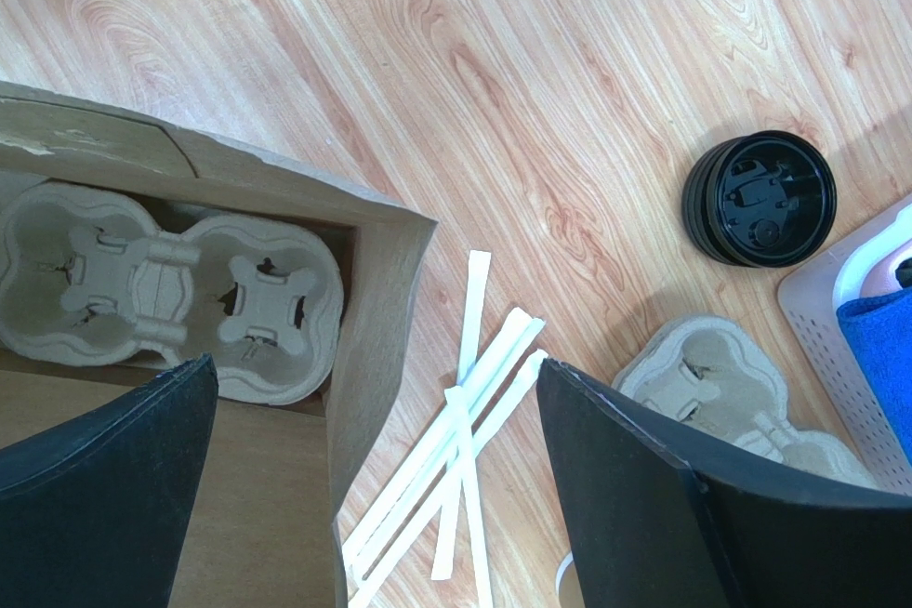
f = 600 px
Does the black lid at (760, 189) fit in 20 cm of space side to side? True or false?
Answer:
True
How far is the black lid at (760, 189) located from the white basket at (821, 286)? Roughly is fine.
Answer:
8 cm
